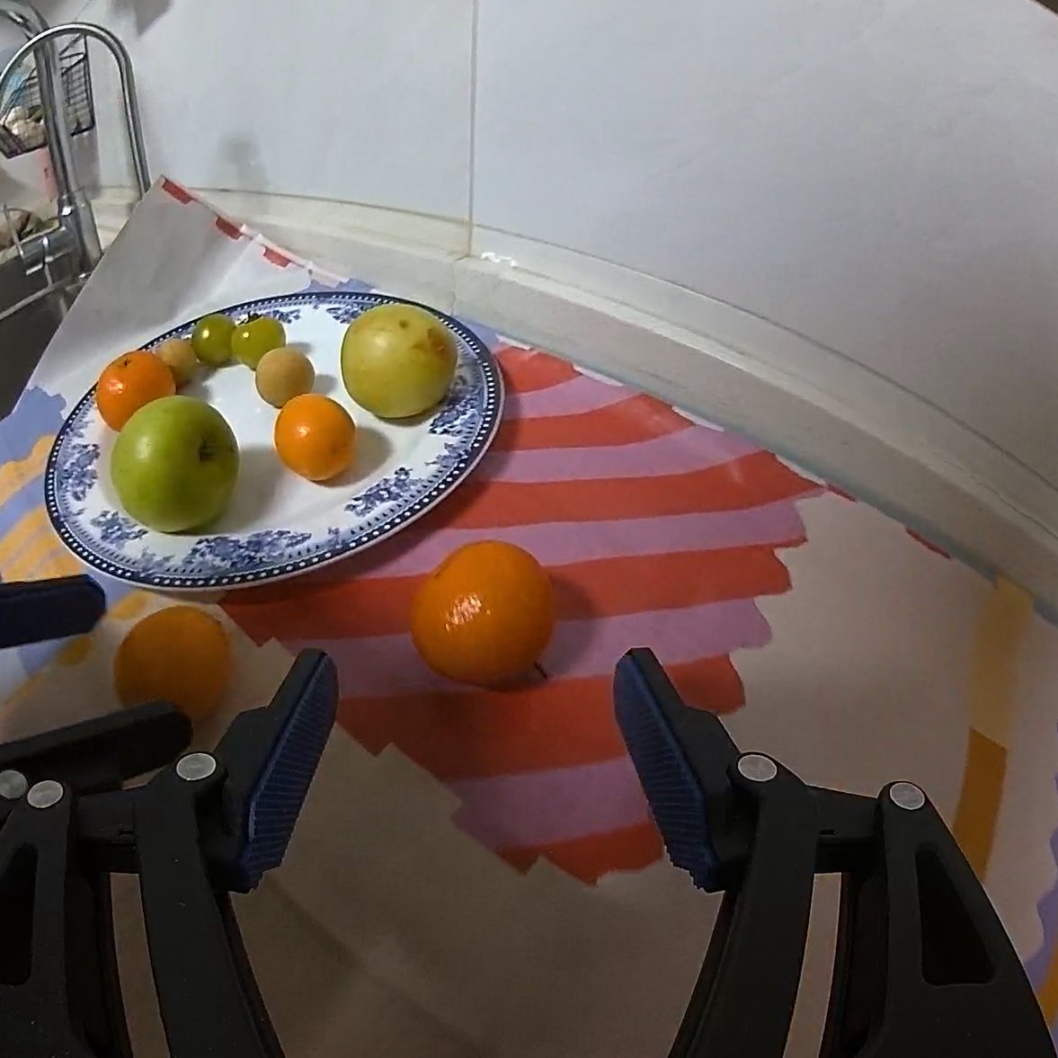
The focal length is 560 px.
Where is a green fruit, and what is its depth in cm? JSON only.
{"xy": [175, 455], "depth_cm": 16.4}
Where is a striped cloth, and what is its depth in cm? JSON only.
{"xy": [659, 520], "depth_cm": 20.2}
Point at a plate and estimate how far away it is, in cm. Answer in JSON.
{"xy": [285, 524], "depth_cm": 18.6}
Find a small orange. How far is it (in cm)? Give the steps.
Position in the image: (484, 609)
Opposite edges: (473, 684), (493, 540)
Size in pixels = √((493 - 473)² + (684 - 540)²) = 145 px
Actual size ≈ 3.8 cm
Distance from the camera = focal length · actual size / size in pixels = 560 · 3.8 / 145 = 14.7 cm
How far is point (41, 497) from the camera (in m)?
0.202
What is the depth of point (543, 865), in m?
0.118
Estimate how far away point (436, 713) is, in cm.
14.8
